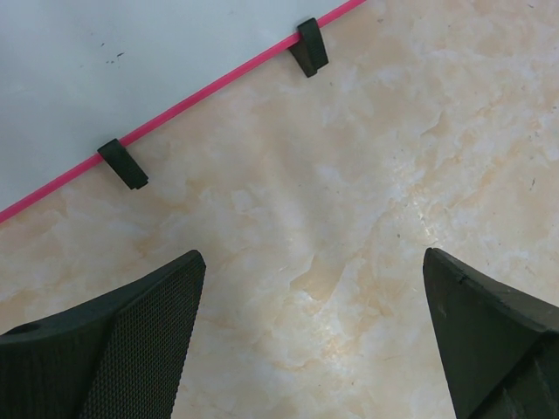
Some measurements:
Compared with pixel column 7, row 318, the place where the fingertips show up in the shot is higher.
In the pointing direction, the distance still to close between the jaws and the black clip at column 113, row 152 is 8.7 cm.
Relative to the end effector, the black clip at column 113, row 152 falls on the left.
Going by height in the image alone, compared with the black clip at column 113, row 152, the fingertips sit lower.
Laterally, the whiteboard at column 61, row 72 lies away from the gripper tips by 13.2 cm left.
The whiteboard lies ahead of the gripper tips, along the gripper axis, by 9.9 cm.
